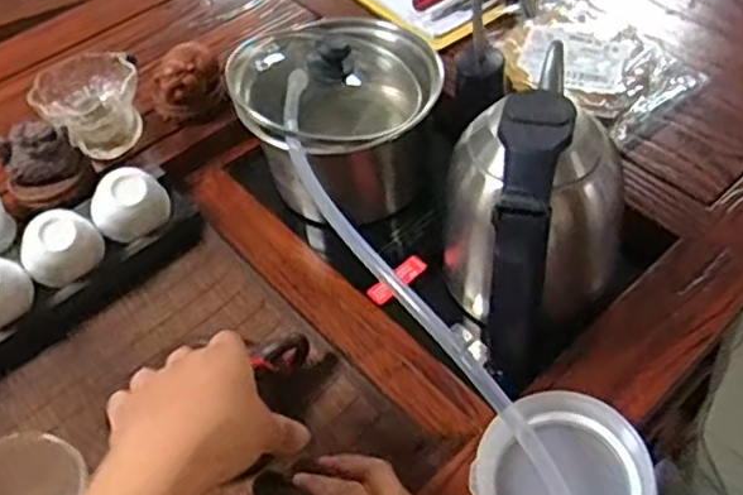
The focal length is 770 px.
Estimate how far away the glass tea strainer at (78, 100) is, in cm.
71.9
